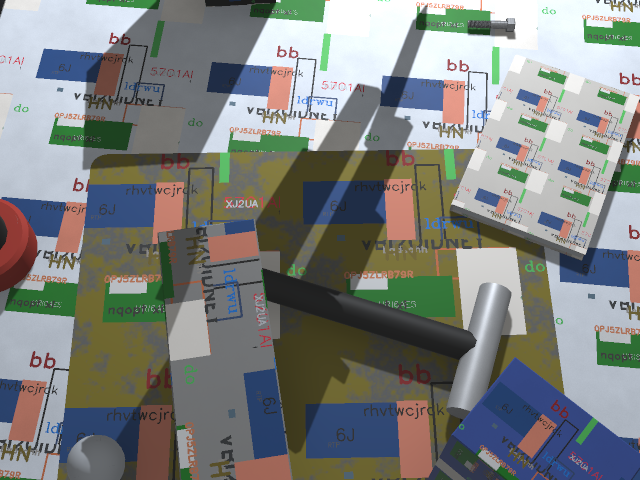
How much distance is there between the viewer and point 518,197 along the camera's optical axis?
792 mm

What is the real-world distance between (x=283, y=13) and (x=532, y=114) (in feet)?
0.865

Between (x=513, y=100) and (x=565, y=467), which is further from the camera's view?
(x=513, y=100)

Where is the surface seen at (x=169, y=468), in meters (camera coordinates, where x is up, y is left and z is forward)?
(-0.177, 0.116, 0.701)

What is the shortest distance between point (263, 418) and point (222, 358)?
0.137 ft

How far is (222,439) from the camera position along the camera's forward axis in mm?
489

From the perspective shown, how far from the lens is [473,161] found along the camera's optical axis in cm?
80.8

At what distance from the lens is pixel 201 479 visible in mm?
479

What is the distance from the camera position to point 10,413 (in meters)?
0.720

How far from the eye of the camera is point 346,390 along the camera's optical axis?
729 millimetres

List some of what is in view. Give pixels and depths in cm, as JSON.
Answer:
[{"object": "bolt", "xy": [493, 24], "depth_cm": 87.9}, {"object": "hammer", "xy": [411, 328], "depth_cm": 72.5}]

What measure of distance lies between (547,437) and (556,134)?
36.6cm

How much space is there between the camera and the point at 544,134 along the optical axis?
32.31 inches

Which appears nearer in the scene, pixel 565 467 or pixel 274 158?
pixel 565 467

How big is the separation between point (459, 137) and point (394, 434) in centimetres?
28.4

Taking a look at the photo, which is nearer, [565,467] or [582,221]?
[565,467]

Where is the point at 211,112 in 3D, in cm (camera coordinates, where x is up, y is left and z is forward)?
(11.9, 10.1, 84.5)

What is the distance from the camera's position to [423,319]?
0.730m
